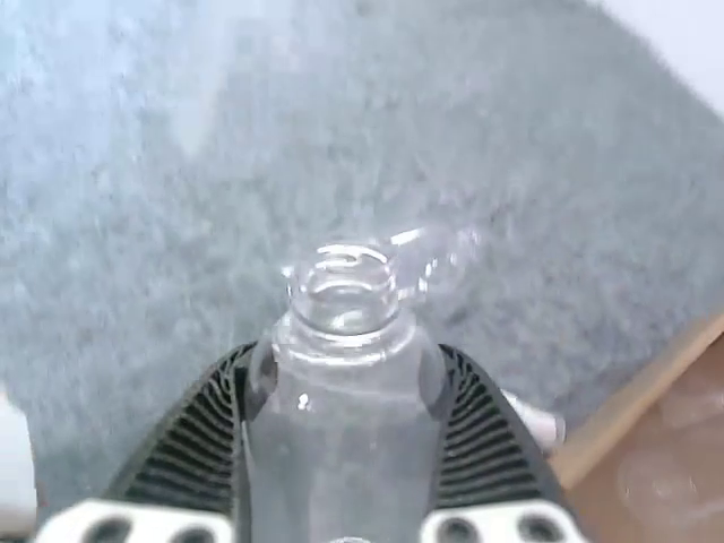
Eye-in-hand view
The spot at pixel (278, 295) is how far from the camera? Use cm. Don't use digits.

twenty-six centimetres

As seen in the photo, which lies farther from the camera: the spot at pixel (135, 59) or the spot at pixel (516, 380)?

the spot at pixel (135, 59)

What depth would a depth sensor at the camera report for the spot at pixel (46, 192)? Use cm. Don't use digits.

twenty-seven centimetres

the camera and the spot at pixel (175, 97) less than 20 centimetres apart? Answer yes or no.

no

